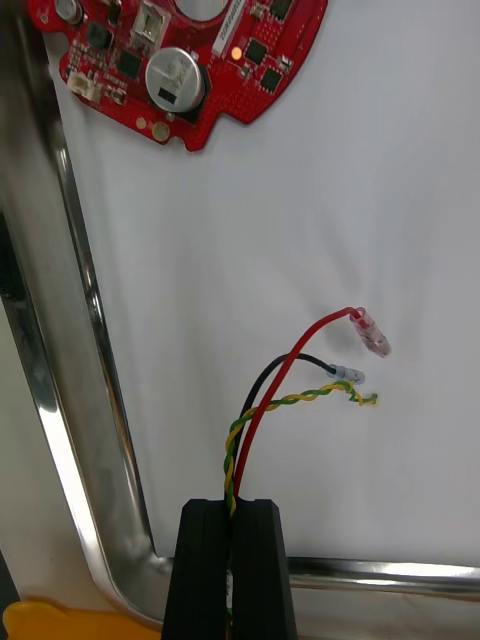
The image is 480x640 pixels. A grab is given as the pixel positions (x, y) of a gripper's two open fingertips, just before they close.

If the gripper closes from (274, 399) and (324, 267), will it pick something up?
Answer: Yes

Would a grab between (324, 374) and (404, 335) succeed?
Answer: No

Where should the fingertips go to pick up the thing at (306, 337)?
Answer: [[226, 317], [370, 357]]

